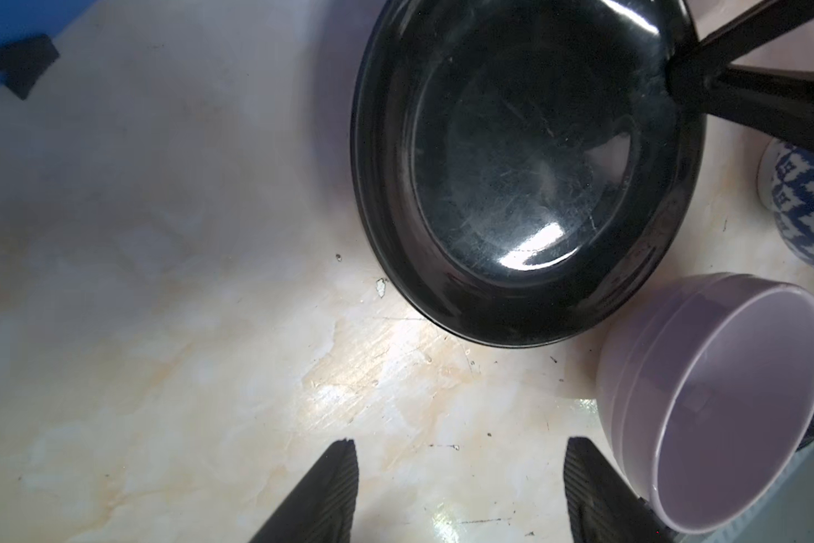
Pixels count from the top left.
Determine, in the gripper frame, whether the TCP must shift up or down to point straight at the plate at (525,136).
Up.
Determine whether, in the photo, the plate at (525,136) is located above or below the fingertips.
Above.
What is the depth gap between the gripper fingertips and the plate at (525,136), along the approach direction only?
Roughly 0.097m.
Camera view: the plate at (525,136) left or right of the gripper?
right
